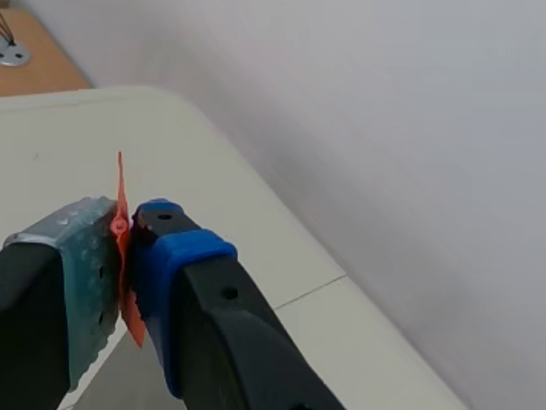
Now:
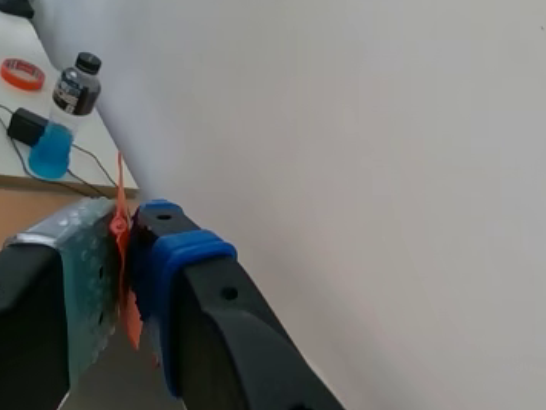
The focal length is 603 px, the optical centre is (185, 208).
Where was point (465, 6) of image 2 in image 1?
out of view
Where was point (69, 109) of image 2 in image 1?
out of view
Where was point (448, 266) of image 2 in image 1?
out of view
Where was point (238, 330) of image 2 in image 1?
on the gripper
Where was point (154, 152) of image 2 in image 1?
out of view
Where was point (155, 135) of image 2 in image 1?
out of view
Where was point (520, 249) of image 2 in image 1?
out of view
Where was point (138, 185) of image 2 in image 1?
out of view
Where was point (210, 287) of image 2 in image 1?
on the gripper
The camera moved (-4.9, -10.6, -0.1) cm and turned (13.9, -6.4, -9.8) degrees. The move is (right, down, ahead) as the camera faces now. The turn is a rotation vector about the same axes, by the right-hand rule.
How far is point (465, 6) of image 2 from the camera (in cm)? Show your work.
Match in image 1: out of view, so can't triangulate
Depth by eye ≈ 64.3 cm
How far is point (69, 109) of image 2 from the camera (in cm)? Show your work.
Match in image 1: out of view, so can't triangulate
Depth by eye ≈ 94.5 cm
